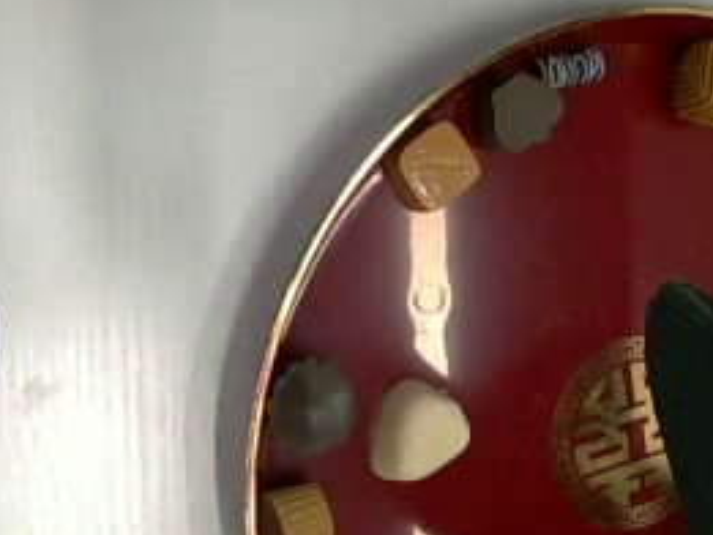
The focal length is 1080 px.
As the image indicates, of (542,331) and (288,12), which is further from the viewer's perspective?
(542,331)

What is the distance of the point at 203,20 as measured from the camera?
0.330 metres

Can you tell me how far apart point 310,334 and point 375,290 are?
0.026 metres

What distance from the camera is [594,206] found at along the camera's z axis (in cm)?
37.9

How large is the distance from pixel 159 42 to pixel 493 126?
4.30 inches

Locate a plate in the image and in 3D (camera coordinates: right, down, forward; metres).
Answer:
[558, 271], at (0.071, 0.001, 0.377)

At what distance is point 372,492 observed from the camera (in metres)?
0.361

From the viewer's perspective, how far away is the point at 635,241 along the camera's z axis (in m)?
0.386

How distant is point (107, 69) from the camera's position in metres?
0.322

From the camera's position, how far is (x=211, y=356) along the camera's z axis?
343mm

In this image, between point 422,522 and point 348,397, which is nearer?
point 348,397

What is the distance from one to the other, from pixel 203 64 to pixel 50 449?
12.7 cm

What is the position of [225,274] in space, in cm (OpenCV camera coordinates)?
(-4.1, 0.2, 34.1)

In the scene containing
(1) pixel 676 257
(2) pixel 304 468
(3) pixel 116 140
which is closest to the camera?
(3) pixel 116 140

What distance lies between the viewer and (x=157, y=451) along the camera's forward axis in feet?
1.114

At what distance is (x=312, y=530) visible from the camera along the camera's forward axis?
340mm

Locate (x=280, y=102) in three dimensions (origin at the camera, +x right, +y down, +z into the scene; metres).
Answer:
(-0.024, -0.053, 0.341)

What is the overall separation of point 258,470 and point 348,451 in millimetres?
34
